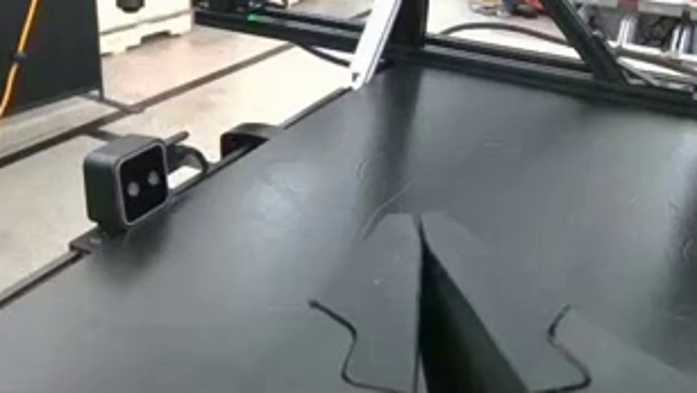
(1) I want to know how far the point at x=35, y=28 is from the camera.
(A) 248.1 cm
(B) 363.0 cm
Solution: (A) 248.1 cm
(2) From where this photo was taken, how far away is the point at x=648, y=325?
(A) 40.0 cm
(B) 20.4 cm
Solution: (A) 40.0 cm
(3) distance camera the point at x=112, y=353
(A) 68.2 cm
(B) 35.4 cm
(C) 18.4 cm
(D) 9.5 cm
Solution: (B) 35.4 cm
(4) Which is more close to camera, the point at x=64, y=85 or the point at x=412, y=85?
(A) the point at x=412, y=85
(B) the point at x=64, y=85
Solution: (A) the point at x=412, y=85
